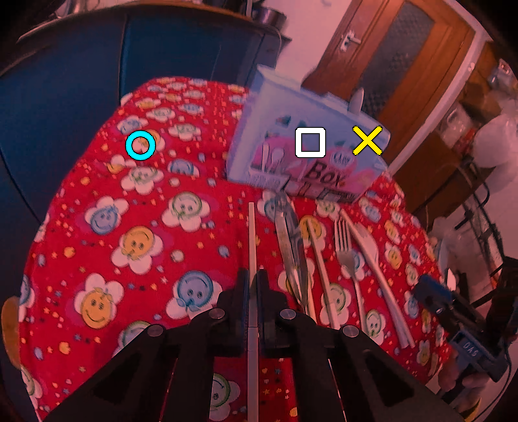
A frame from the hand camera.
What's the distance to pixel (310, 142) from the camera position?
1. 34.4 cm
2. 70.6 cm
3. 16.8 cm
3. 16.8 cm
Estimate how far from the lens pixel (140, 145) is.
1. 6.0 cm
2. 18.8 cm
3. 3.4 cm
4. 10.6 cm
2. 18.8 cm
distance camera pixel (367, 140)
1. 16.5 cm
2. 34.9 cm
1. 16.5 cm
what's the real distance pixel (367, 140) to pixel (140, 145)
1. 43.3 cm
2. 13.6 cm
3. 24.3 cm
3. 24.3 cm
